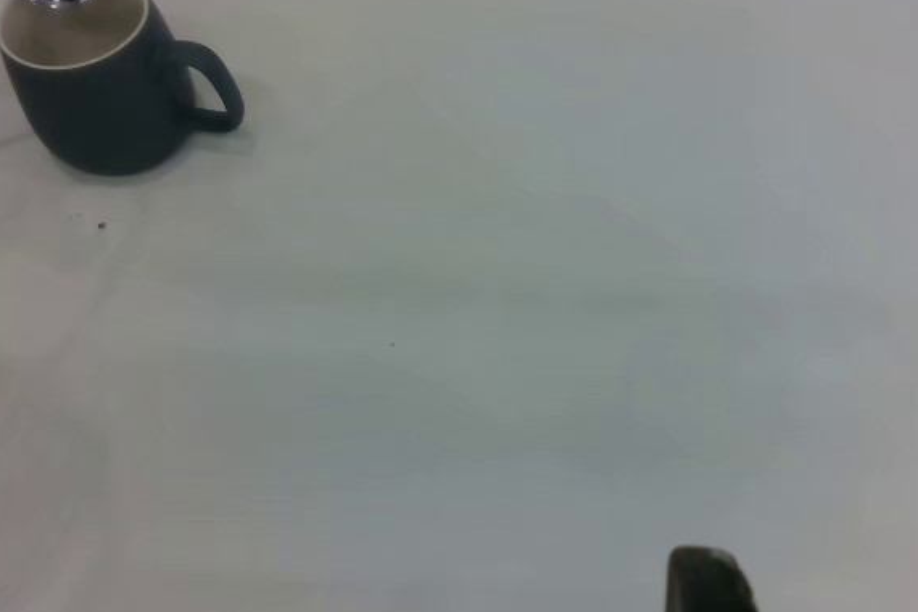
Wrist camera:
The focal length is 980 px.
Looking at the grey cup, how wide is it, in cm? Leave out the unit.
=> 9
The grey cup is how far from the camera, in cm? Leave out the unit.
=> 52
